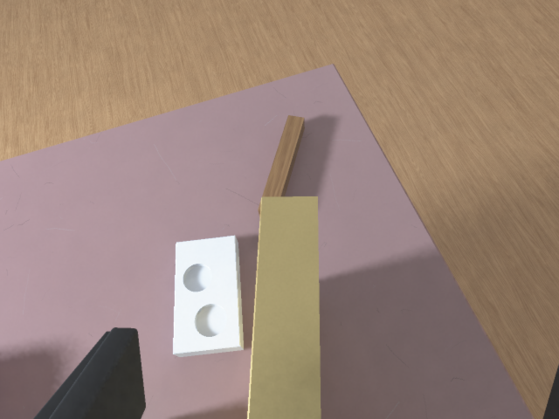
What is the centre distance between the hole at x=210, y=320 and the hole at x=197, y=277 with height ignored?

3 centimetres

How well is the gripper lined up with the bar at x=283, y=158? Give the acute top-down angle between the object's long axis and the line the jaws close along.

77°

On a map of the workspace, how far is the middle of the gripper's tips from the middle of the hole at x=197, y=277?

11 centimetres

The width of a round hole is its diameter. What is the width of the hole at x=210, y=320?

2 centimetres

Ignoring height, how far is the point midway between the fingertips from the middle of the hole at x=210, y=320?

8 centimetres

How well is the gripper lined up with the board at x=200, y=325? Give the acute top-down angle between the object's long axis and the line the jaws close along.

83°

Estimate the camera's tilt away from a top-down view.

28°

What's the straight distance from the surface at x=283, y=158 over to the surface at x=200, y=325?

13 centimetres

